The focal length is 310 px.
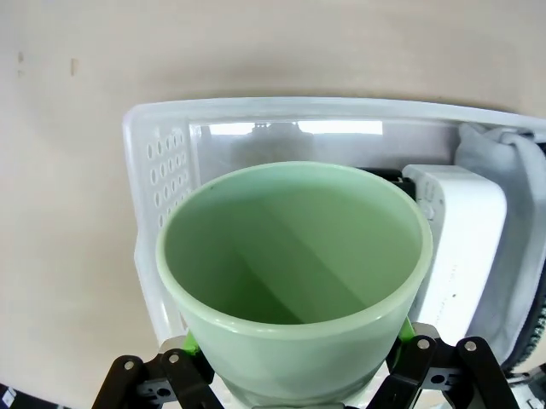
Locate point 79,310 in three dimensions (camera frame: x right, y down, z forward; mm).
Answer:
(-190, 87, 243)

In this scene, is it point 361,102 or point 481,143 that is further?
point 481,143

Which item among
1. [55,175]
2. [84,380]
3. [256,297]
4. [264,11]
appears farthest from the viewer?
[84,380]

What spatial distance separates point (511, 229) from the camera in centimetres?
14.4

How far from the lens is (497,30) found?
0.175m

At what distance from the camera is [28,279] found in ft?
0.747

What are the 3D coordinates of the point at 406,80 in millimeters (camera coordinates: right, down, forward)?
(91, -99, 192)

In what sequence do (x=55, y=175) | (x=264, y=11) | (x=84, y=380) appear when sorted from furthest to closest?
(x=84, y=380), (x=55, y=175), (x=264, y=11)

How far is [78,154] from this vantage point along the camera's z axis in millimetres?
192

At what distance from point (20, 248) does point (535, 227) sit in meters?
0.391

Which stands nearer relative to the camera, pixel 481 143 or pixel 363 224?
pixel 363 224

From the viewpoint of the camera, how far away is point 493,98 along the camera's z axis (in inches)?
7.77

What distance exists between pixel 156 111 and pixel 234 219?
0.059 m

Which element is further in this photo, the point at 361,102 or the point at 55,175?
the point at 55,175

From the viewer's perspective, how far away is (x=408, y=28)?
0.177 m

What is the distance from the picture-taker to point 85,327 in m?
0.251

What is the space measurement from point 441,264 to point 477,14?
20.2cm

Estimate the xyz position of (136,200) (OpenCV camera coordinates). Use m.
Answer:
(-0.068, -0.009, 0.135)

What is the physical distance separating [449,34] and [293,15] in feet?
0.392

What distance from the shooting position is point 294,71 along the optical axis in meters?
0.186

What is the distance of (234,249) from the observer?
0.422ft

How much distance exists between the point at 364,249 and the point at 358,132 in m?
0.109

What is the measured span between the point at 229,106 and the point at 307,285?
91 mm
